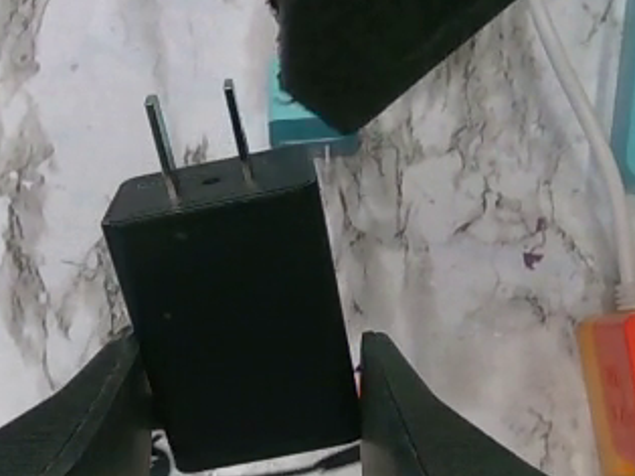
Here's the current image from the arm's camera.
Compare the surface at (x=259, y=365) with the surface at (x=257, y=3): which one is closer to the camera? the surface at (x=259, y=365)
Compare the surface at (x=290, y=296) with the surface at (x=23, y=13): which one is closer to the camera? the surface at (x=290, y=296)
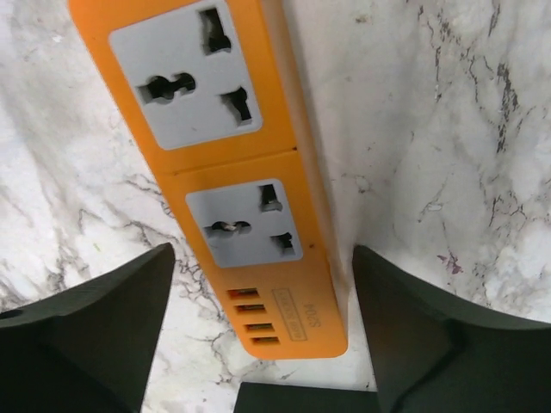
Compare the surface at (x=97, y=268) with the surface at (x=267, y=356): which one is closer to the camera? the surface at (x=267, y=356)
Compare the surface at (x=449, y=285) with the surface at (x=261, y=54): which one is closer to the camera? the surface at (x=261, y=54)
